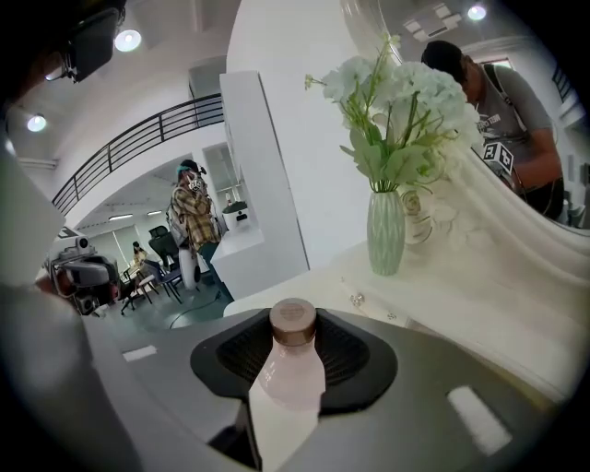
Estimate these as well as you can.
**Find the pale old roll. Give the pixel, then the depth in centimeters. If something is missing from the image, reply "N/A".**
N/A

